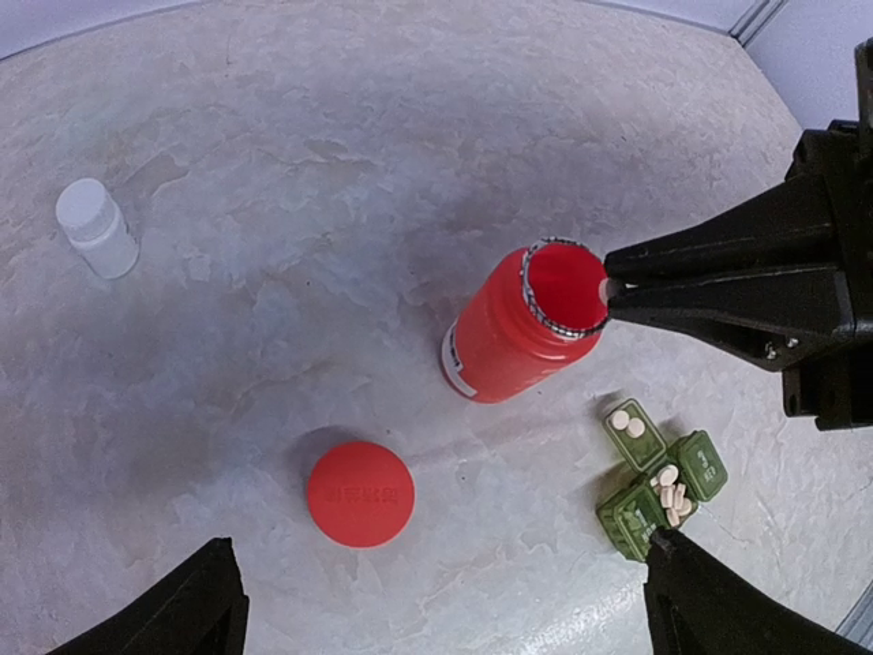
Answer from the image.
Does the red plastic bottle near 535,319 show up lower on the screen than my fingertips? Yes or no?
no
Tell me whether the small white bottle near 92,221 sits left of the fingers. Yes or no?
yes
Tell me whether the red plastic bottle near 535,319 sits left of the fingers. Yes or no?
no
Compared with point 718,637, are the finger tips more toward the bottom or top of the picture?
top
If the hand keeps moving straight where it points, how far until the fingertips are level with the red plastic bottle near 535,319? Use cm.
9.3 cm
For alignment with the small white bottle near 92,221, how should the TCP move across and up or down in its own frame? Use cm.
16.7 cm left; 5.1 cm up
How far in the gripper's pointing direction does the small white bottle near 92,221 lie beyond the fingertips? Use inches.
5.1 in
